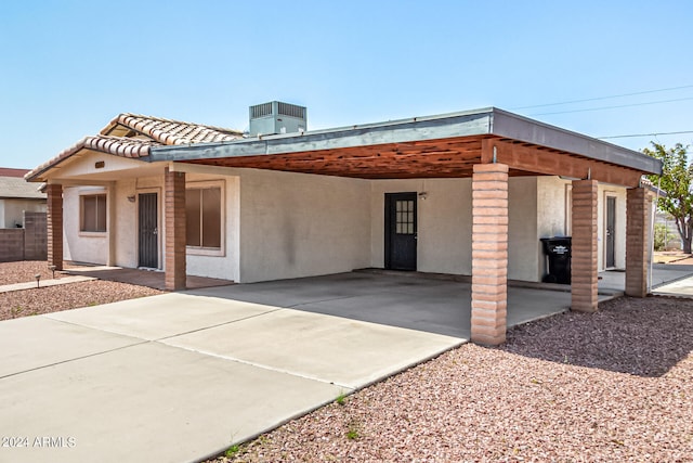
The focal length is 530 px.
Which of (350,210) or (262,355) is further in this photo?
(350,210)

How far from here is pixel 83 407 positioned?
13.4 ft

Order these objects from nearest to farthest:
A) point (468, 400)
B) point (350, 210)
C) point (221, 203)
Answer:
1. point (468, 400)
2. point (221, 203)
3. point (350, 210)

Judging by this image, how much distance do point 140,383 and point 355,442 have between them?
223 cm

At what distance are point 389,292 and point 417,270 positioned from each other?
349 centimetres

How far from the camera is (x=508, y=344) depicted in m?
6.34

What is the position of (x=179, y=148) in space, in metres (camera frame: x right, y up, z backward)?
(-3.05, 1.52, -9.59)

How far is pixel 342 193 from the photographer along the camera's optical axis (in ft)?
46.1

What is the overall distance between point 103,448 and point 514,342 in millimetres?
4752

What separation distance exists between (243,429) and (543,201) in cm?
992

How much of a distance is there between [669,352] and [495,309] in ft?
6.86

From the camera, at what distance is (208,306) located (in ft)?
28.6

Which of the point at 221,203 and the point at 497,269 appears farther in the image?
the point at 221,203

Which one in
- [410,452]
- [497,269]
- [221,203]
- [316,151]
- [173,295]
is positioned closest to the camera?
[410,452]

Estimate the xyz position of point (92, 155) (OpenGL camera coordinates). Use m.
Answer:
(-5.86, 1.75, -12.12)

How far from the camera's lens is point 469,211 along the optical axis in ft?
42.4

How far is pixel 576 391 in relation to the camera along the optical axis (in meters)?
4.67

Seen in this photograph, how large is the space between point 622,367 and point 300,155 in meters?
5.53

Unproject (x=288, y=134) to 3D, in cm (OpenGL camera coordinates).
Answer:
(-87, 145, -788)

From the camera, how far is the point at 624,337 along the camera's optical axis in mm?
6832

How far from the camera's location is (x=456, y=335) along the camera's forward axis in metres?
6.62

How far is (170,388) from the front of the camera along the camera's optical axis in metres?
4.56

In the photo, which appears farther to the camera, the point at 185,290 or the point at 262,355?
the point at 185,290
